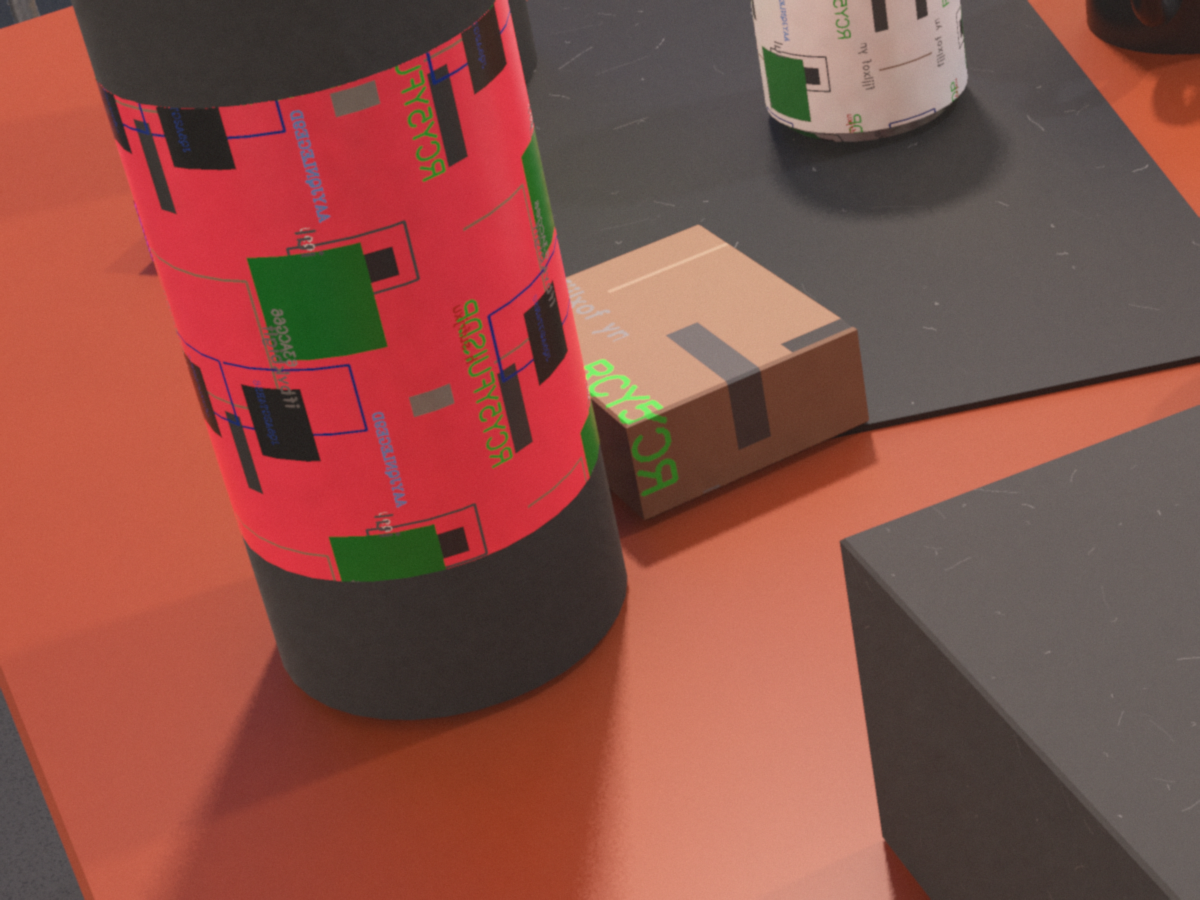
Question: Which object lies further away from the lens, the spot at pixel column 459, row 638 or the spot at pixel column 584, row 338?
Answer: the spot at pixel column 584, row 338

Question: Checking: how far is the box at column 707, row 368 from my camera right now? Report lengths in centimeters. No need to be exact.
Answer: approx. 56 centimetres

Question: Determine whether the spot at pixel column 410, row 416 or the spot at pixel column 730, row 321 is closer to the camera.
Answer: the spot at pixel column 410, row 416

Question: Let me know the depth of the spot at pixel column 926, row 108. Report lengths in centimeters. No need to be exact.
Answer: approx. 72 centimetres

Question: Pick the nearer of the spot at pixel column 215, row 250 and the spot at pixel column 234, row 695.
Answer: the spot at pixel column 215, row 250

Question: distance from the spot at pixel column 459, row 638 to the box at column 707, row 368? Report lengths in centimeters. No need to be exact.
Answer: approx. 11 centimetres

